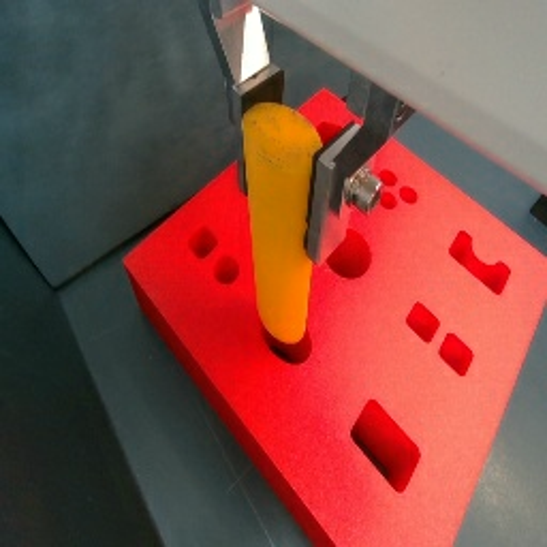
Estimate depth: point (186, 212). Tell me briefly.
From where the picture was taken, point (186, 212) is about 25.2 centimeters away.
Which one is closer to the lens, point (325, 454) or point (16, 295), in this image? Tell me briefly.
The nearer to the camera, of point (325, 454) and point (16, 295), is point (325, 454).
Length of the straight line joining point (186, 212) and point (26, 441)? Tell me briefly.
Point (186, 212) and point (26, 441) sit about 14.5 centimeters from each other.
